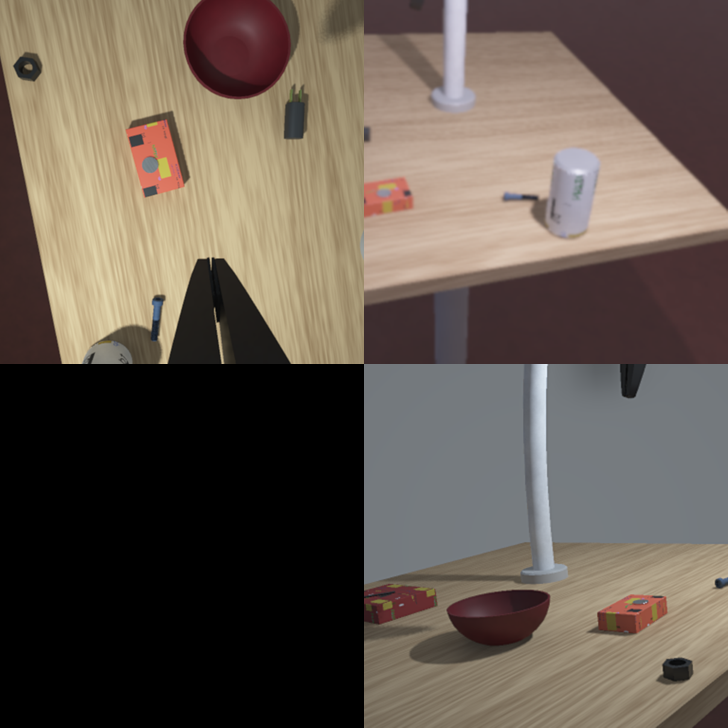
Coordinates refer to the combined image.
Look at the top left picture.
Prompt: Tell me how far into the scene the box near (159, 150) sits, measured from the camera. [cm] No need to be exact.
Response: 42 centimeters

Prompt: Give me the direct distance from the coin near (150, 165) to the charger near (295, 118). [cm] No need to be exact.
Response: 20 centimeters

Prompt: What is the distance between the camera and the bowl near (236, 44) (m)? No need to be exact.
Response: 0.44 meters

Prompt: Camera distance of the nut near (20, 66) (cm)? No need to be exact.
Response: 42 centimeters

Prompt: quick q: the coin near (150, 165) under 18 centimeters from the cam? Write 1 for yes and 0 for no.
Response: 0

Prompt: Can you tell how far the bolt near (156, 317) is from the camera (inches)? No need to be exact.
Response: 18 inches

